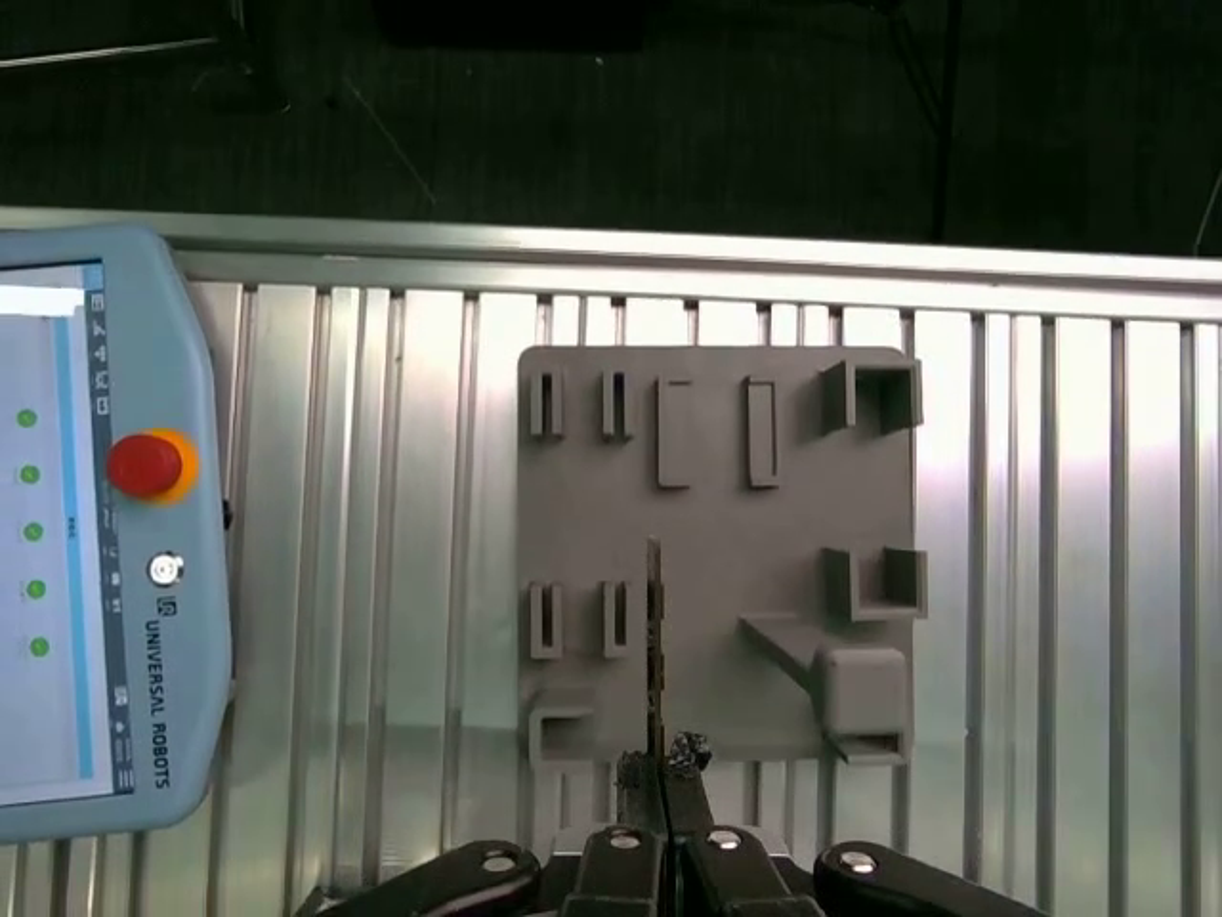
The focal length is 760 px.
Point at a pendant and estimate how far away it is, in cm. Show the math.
Position in the image: (96, 575)
Edges: (115, 226), (115, 831)
Size in the image = 831 − 226 = 605 px
Real size ≈ 29.1 cm
Depth = focal length × real size ÷ size in the image = 760 × 29.1 ÷ 605 = 36.6 cm
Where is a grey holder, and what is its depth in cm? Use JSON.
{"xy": [764, 518], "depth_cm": 39.7}
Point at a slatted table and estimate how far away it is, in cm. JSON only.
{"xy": [1070, 575], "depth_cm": 40.5}
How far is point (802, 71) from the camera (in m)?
1.237
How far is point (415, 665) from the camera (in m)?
0.394
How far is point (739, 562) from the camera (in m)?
0.396
